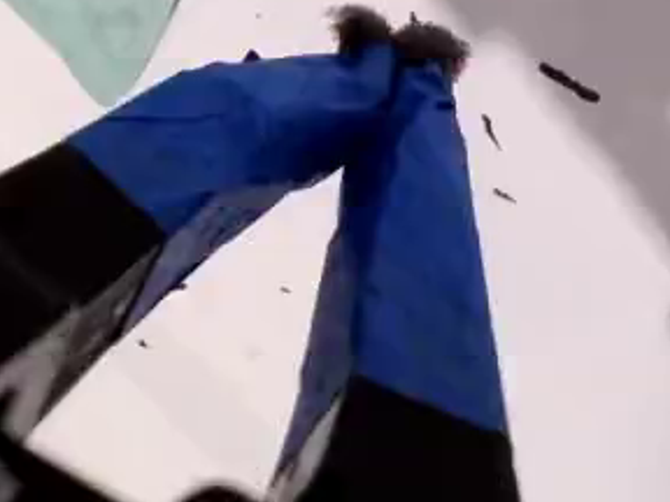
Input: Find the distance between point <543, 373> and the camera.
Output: 291 mm
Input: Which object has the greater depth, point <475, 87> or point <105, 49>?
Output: point <105, 49>
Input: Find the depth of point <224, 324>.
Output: 349 mm
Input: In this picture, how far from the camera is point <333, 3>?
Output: 280 mm
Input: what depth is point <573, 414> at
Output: 291 mm
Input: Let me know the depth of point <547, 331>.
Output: 285 mm
